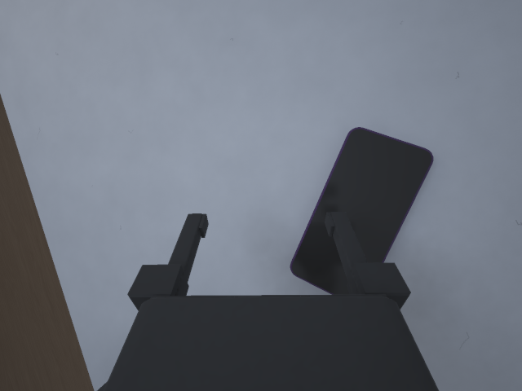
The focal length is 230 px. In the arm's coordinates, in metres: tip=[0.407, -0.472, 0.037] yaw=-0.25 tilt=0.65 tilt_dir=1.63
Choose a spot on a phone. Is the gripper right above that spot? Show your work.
Phone: pixel (369, 200)
Where the gripper would land if it went straight down: (279, 211)
Gap right in the picture ≈ 0.083 m
Gap up in the picture ≈ 0.011 m
Picture right, in the arm's axes = (cos(yaw), sin(yaw)) = (cos(-0.25), sin(-0.25)) = (0.969, -0.247)
Picture up, in the arm's axes = (-sin(yaw), cos(yaw)) = (0.247, 0.969)
Move = gap right × picture right + gap up × picture up = 0.083 × (0.969, -0.247) + 0.011 × (0.247, 0.969) = (0.083, -0.010) m
Target = tip + move = (0.407, -0.472) + (0.083, -0.010) = (0.490, -0.482) m
Length of the move = √(0.083² + (-0.010)²) = 0.084 m
Lined up (within 0.02 m)? 0.084 ≥ 0.02, so no
